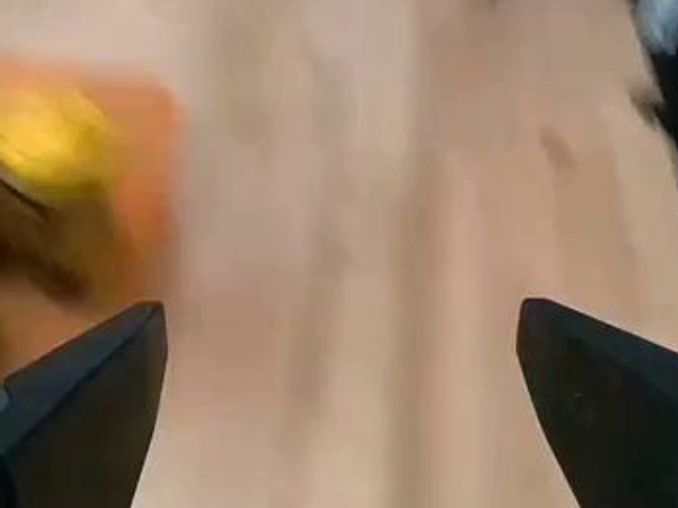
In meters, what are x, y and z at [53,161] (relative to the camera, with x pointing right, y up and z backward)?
(-0.112, 0.036, -0.237)

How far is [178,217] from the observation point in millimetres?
368

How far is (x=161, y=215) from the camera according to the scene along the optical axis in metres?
0.366

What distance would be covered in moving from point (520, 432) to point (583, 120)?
26.0 cm

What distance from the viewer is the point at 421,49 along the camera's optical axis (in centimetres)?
50.3

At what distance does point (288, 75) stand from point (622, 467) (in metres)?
0.411

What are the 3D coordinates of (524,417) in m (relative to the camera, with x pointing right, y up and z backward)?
(0.093, -0.083, -0.338)

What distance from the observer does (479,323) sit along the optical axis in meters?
0.365

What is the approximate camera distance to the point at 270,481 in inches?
11.57

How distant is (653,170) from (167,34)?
1.198ft

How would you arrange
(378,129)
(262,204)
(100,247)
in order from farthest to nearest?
(378,129) > (262,204) > (100,247)

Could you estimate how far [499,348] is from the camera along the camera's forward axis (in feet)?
1.175

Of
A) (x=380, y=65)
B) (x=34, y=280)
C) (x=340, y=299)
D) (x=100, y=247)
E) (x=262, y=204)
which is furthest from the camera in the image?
(x=380, y=65)

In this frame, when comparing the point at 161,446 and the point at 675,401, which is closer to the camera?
the point at 675,401

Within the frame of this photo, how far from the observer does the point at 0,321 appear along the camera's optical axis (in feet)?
1.014

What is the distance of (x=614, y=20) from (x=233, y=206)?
405 mm

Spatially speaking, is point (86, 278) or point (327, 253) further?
point (327, 253)

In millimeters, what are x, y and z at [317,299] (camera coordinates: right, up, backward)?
(-13, -25, -354)

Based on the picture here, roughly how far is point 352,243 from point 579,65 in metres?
0.278

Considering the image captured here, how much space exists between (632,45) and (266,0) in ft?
1.027

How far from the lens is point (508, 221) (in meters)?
0.413

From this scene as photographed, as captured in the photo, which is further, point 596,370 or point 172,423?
point 172,423

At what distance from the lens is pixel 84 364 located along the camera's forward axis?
0.255 ft
